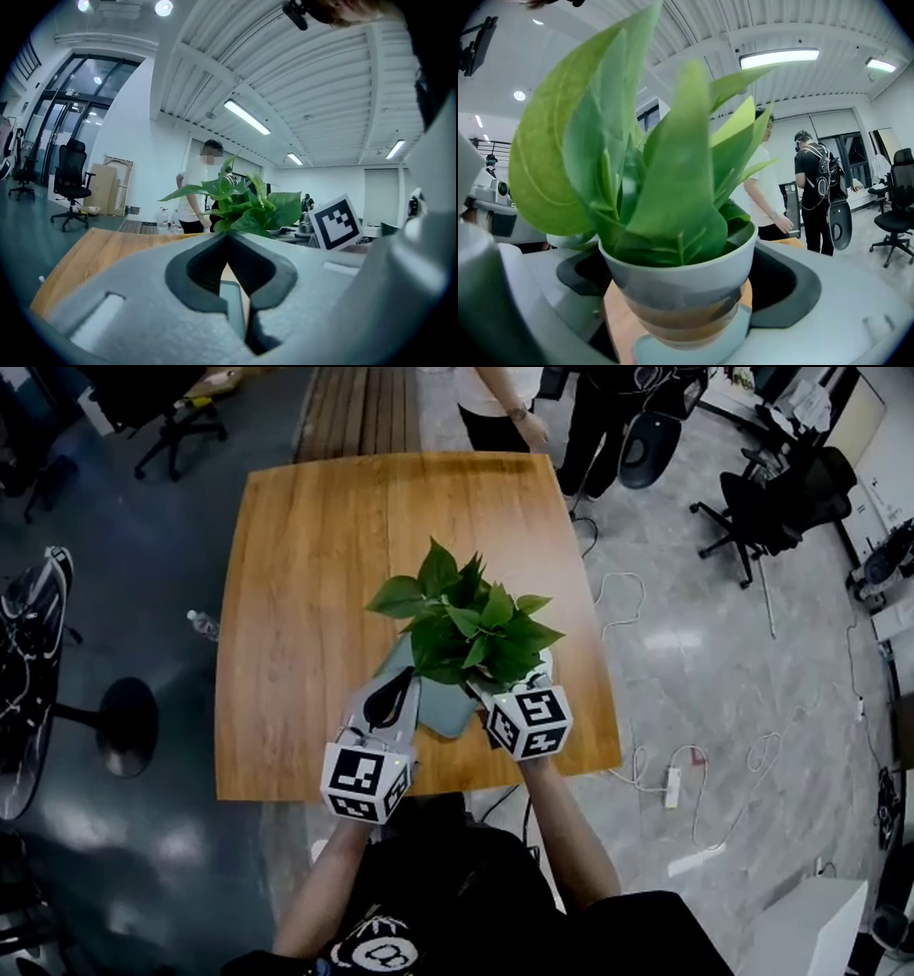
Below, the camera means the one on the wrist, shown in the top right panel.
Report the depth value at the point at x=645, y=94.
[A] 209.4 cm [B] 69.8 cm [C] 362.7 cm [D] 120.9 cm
C
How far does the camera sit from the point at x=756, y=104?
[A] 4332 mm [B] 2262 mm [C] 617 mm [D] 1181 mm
B
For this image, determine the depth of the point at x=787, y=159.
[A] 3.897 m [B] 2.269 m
B
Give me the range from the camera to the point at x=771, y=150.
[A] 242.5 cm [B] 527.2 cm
A
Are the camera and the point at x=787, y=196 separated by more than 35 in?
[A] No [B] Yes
B
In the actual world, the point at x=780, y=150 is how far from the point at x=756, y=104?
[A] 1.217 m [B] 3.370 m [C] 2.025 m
A
